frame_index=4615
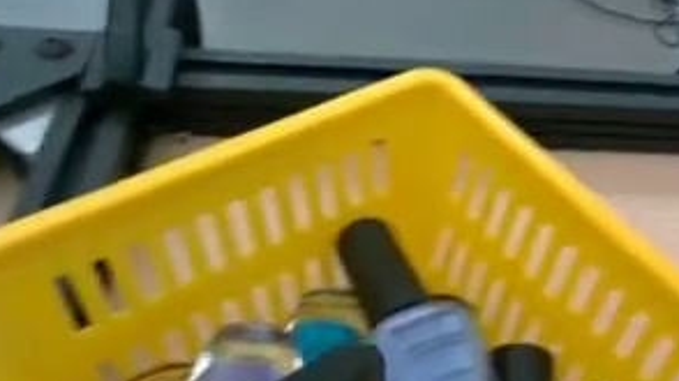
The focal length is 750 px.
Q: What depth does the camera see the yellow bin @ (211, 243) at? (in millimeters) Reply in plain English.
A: I'd say 165 mm.
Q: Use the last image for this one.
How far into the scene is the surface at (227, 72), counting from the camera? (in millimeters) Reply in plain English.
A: I'd estimate 241 mm.
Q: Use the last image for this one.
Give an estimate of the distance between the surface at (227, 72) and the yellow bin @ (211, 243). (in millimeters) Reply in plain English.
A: About 89 mm.
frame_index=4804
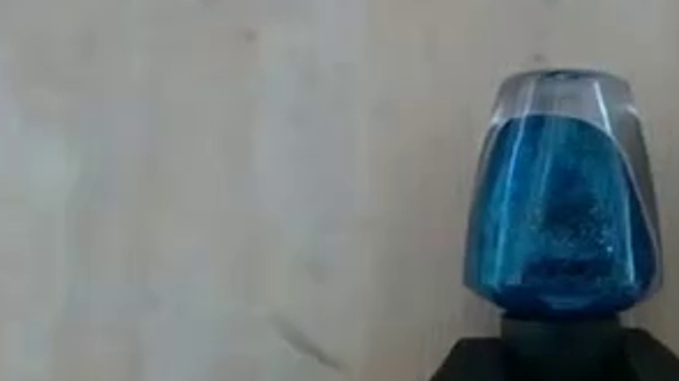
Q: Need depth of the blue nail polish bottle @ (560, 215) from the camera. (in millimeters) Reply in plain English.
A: About 84 mm.
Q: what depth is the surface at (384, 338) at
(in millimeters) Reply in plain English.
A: About 98 mm.
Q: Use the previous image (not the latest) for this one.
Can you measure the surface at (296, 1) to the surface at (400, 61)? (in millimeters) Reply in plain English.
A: Approximately 1711 mm.
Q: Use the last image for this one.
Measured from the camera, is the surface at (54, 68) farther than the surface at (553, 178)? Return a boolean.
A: True
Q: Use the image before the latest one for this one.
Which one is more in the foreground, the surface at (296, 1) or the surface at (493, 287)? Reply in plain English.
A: The surface at (493, 287), it seems.
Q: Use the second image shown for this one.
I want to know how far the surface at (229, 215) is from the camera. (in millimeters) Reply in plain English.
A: Estimated at 104 mm.
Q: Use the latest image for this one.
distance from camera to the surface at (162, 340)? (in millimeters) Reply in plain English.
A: Maybe 106 mm.
